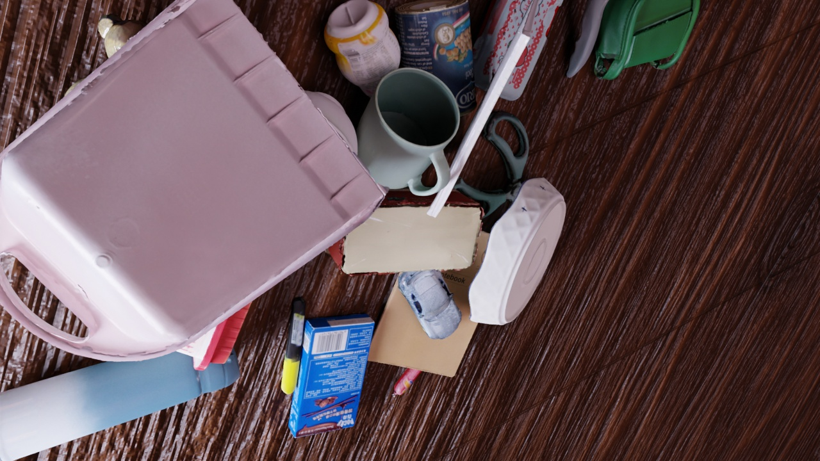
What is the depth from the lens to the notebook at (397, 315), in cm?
77.3
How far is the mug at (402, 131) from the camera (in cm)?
57.5
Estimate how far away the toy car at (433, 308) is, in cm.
74.2
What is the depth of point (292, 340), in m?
0.685
